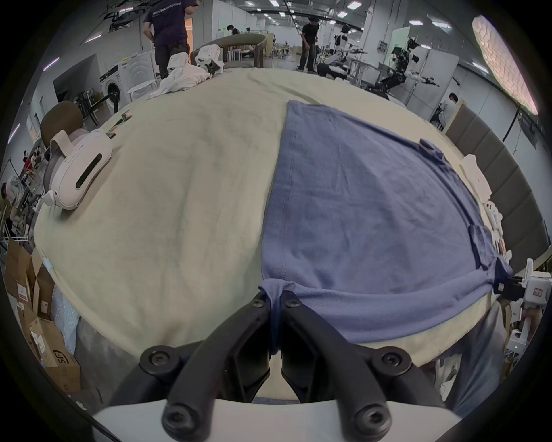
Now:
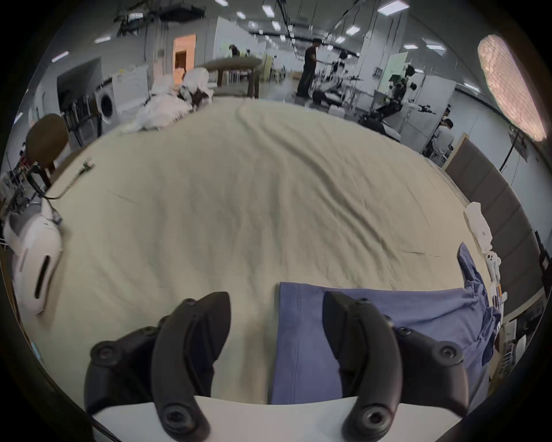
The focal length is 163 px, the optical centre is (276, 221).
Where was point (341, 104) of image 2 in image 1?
[346, 77]
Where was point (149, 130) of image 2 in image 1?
[176, 91]
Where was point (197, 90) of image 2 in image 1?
[212, 61]
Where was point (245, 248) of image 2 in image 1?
[267, 127]
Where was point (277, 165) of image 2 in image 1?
[285, 99]
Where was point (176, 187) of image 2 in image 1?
[214, 109]
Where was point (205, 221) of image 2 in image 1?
[239, 119]
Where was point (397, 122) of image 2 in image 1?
[402, 94]
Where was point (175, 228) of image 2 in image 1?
[218, 123]
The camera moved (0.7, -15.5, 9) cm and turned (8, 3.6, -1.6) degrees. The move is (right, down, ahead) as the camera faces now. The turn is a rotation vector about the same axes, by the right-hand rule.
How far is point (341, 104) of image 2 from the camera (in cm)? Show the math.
Same point in image 1: (346, 77)
Lens distortion: too large to triangulate
Estimated depth ≈ 289.0 cm
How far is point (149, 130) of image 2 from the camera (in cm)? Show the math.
Same point in image 1: (176, 91)
Lens distortion: too large to triangulate
Estimated depth ≈ 35.8 cm
